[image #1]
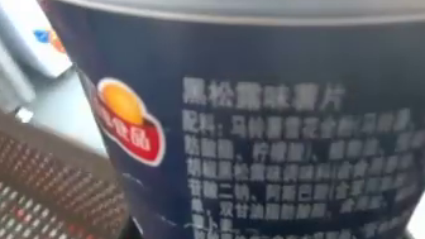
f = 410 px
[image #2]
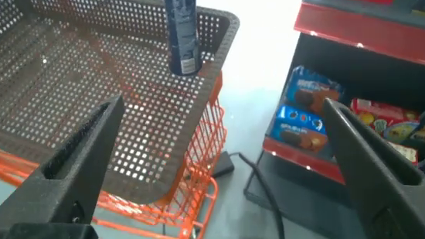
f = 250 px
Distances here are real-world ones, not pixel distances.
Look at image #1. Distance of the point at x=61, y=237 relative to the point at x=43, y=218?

Estimated: 2.8 centimetres.

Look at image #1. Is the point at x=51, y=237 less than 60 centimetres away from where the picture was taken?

yep

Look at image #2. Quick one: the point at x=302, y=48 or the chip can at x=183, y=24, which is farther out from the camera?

The point at x=302, y=48, I'd say.

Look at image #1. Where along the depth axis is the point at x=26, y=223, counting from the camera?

The camera is 35.1 centimetres from the point at x=26, y=223.

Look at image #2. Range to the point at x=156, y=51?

Somewhere near 50.3 centimetres.

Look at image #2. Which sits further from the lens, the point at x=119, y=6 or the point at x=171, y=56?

The point at x=119, y=6, it's more distant.

